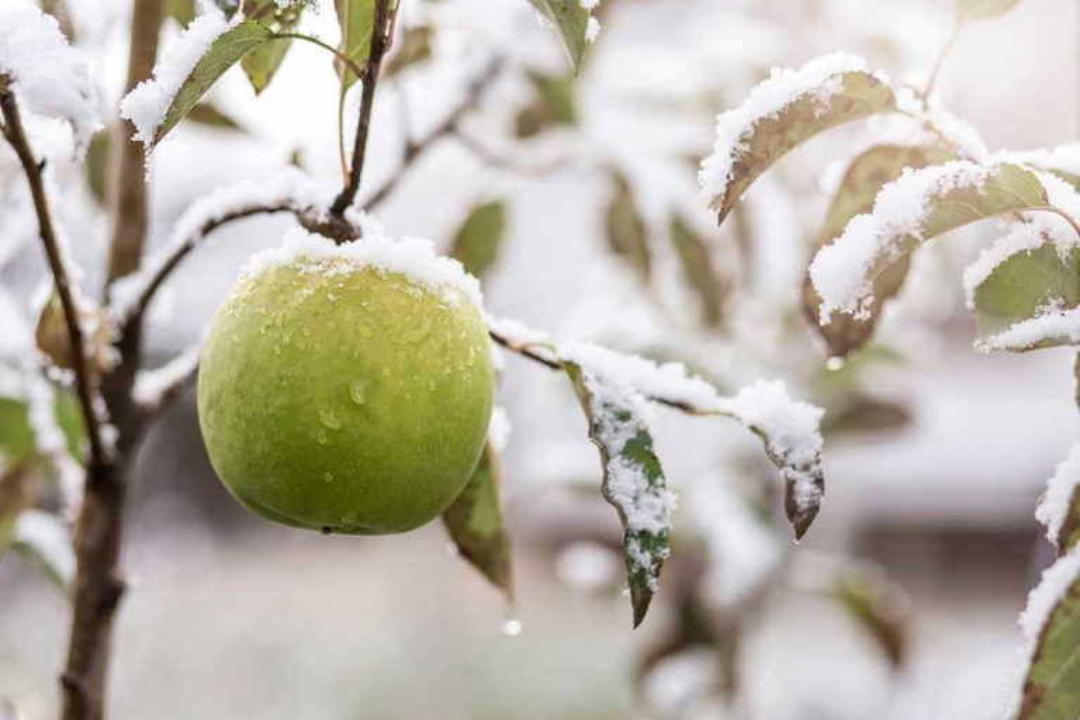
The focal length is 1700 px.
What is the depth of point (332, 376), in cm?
43.0
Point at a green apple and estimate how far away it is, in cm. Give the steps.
Location: (345, 393)
Edges: (201, 370), (488, 418)
Apparent span = √((488 − 201)² + (418 − 370)²) = 291 px
True span ≈ 7.5 cm
Depth = focal length × true span / apparent span = 1700 × 7.5 / 291 = 43.8 cm
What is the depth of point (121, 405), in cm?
57.3
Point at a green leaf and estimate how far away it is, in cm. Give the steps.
Location: (627, 480)
Edges: (577, 364), (644, 618)
Apparent span = √((644 − 577)² + (618 − 364)²) = 263 px
True span ≈ 6.7 cm
Depth = focal length × true span / apparent span = 1700 × 6.7 / 263 = 43.3 cm
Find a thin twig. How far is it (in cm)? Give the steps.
Location: (558, 364)
Edges: (488, 333), (722, 412)
Apparent span = √((722 − 488)² + (412 − 333)²) = 247 px
True span ≈ 6.8 cm
Depth = focal length × true span / apparent span = 1700 × 6.8 / 247 = 46.8 cm
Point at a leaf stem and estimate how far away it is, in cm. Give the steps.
Location: (321, 45)
Edges: (274, 33), (362, 69)
Apparent span = √((362 − 274)² + (69 − 33)²) = 95 px
True span ≈ 2.3 cm
Depth = focal length × true span / apparent span = 1700 × 2.3 / 95 = 41.2 cm
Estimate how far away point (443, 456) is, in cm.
44.6
